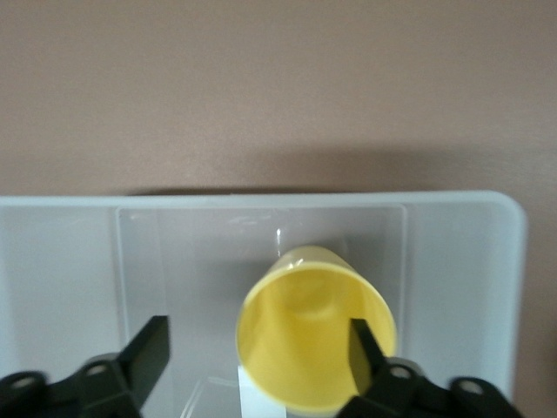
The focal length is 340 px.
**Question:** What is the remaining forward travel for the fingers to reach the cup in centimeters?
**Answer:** 6.7

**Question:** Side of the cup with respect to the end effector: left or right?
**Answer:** right

